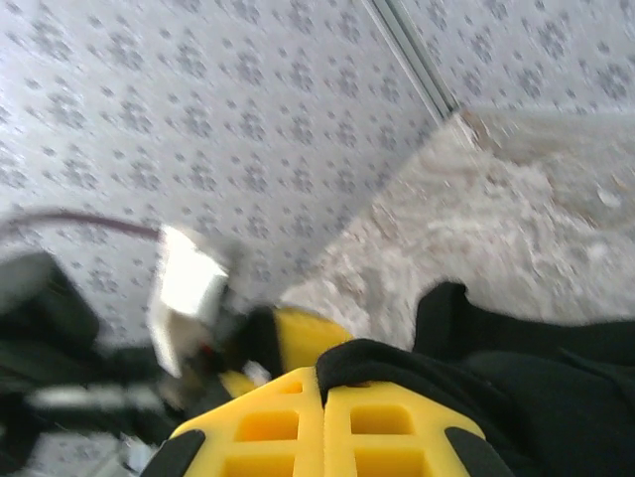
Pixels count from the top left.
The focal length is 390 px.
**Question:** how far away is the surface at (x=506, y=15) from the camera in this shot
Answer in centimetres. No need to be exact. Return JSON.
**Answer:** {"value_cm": 49}

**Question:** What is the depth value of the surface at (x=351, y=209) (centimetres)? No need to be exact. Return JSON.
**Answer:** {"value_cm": 75}

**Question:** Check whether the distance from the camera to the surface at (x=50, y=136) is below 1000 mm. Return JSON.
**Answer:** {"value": true}

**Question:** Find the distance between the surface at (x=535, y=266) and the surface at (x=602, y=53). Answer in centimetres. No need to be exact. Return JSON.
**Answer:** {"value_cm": 26}

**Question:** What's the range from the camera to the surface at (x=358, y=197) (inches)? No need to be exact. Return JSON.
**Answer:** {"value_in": 30}

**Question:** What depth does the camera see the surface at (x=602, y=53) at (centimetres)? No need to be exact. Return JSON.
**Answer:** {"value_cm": 44}

